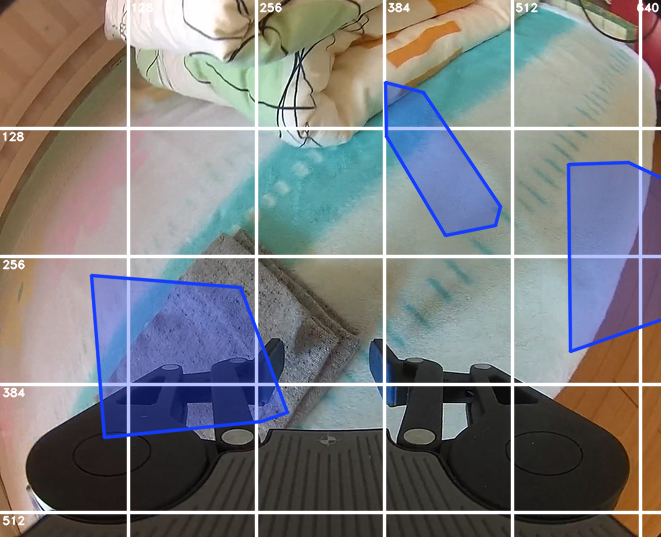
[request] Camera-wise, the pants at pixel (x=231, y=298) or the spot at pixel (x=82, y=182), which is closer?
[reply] pants at pixel (x=231, y=298)
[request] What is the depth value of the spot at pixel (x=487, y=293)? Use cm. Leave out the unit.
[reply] 17.7
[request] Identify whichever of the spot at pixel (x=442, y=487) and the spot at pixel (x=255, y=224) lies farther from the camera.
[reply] spot at pixel (x=255, y=224)
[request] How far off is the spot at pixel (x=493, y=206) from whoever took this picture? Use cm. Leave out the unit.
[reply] 19.2
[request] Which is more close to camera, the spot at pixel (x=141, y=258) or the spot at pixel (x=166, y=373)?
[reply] spot at pixel (x=166, y=373)
